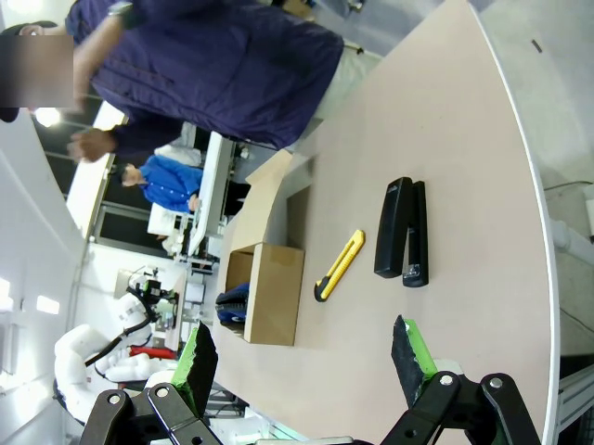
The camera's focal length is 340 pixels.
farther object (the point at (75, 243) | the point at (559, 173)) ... point at (75, 243)
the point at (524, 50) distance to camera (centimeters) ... 100
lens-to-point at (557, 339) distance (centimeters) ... 20
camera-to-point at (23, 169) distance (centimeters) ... 234
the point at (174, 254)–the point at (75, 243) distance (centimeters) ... 172
